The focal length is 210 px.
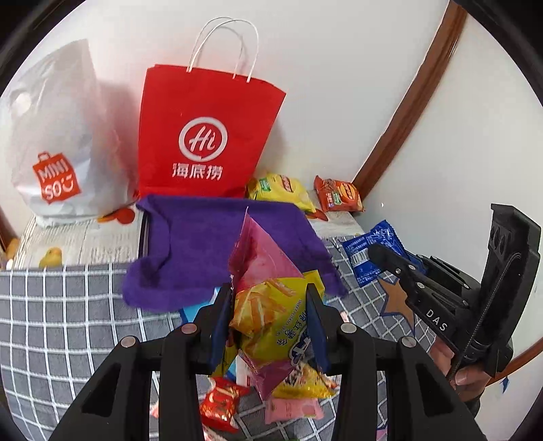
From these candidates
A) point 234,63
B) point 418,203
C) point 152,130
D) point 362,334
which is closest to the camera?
point 362,334

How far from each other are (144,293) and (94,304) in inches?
3.54

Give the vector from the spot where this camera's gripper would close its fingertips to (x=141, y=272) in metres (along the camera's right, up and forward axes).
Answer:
(-0.169, -0.015, 0.110)

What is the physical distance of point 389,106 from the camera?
1.577ft

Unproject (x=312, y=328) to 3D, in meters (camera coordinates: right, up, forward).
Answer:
(0.021, -0.044, 0.090)

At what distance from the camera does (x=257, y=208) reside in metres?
0.452

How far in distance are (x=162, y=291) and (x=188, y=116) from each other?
261 mm

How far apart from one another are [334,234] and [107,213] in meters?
0.525

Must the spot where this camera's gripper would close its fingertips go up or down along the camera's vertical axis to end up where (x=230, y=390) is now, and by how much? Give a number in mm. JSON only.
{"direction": "down", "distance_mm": 147}

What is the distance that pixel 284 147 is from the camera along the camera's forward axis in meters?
0.513

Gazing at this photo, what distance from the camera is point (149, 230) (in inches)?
12.81

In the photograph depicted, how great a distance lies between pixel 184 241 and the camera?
34.4 centimetres

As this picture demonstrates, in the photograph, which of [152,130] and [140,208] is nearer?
[152,130]

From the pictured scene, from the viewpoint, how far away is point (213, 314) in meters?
0.084

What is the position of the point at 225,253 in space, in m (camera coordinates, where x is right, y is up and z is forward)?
(-0.074, -0.032, 0.359)

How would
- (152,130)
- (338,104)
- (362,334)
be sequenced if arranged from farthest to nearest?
(338,104) > (152,130) > (362,334)

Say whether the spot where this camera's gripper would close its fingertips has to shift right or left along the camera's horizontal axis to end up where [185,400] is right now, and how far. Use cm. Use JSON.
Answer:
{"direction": "left", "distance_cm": 2.2}

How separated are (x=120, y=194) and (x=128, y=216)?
0.156 ft

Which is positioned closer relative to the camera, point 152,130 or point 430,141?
point 152,130

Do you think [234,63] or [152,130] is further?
[234,63]

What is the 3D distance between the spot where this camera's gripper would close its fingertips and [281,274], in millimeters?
19

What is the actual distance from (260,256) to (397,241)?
0.468ft

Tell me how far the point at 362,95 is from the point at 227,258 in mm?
544

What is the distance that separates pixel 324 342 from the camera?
0.069 m

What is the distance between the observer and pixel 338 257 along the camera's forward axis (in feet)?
1.491

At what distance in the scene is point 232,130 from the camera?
320 millimetres

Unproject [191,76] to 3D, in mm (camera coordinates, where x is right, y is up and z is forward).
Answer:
(-110, 229, 223)
